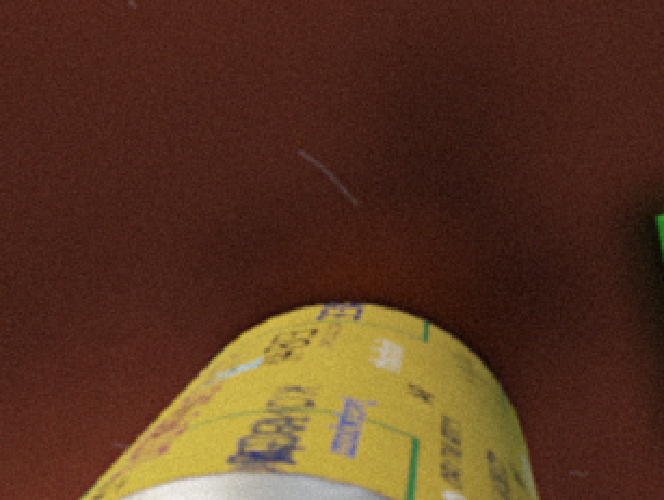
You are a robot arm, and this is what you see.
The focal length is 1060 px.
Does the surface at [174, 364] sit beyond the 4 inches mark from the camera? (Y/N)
Y
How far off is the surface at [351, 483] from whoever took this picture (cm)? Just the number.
11.4
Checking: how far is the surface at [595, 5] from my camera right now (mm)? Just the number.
206
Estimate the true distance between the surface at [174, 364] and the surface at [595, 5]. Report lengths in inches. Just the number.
4.4
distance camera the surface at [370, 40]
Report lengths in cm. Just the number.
21.1
